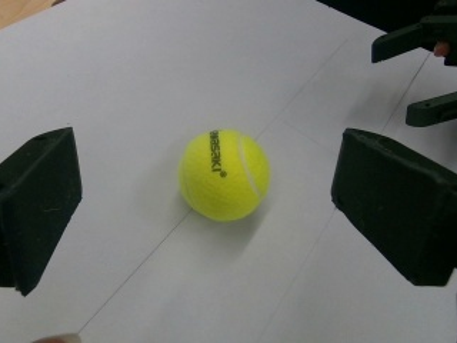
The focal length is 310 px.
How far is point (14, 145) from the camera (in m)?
0.26
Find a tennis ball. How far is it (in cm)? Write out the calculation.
Position in the image: (223, 167)
Endpoints: (179, 175), (269, 175)
Size in pixels = 269 - 179 = 90 px
True size: about 6.2 cm
Distance from the camera = focal length * true size / size in pixels = 310 * 6.2 / 90 = 21.4 cm
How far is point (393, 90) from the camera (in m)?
0.36
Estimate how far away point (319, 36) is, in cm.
40.5
